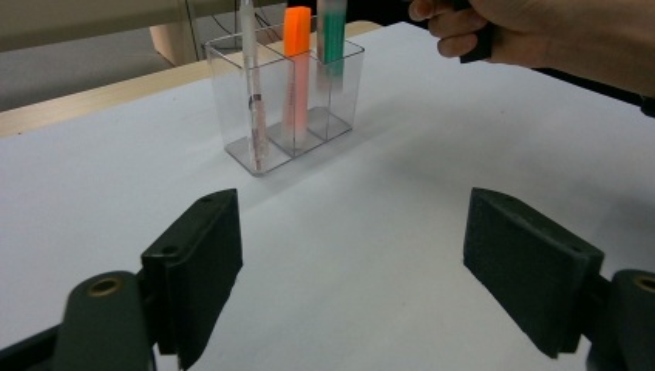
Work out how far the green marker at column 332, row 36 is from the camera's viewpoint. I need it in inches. 11.4 inches
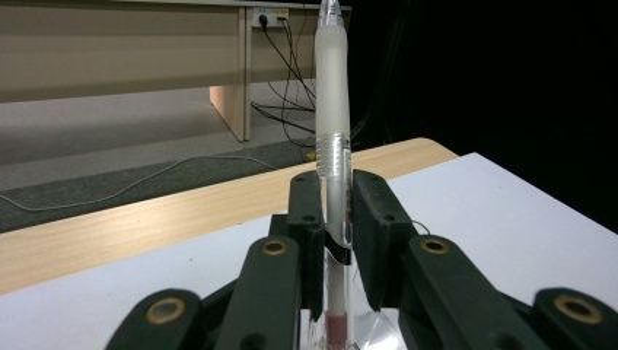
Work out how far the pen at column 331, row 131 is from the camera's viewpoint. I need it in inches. 3.7 inches
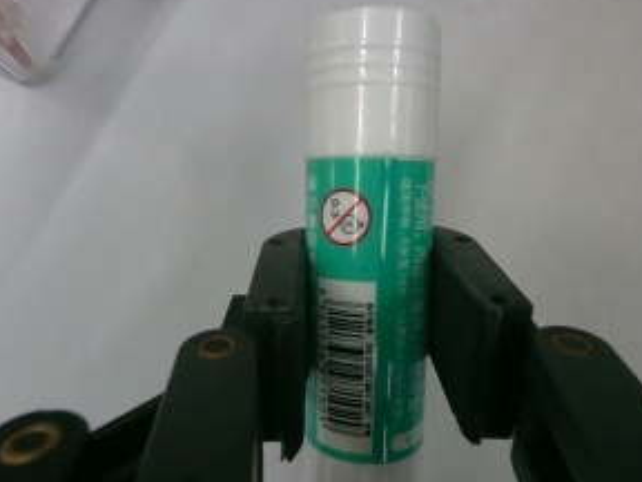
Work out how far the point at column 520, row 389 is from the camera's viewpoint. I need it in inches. 2.7 inches
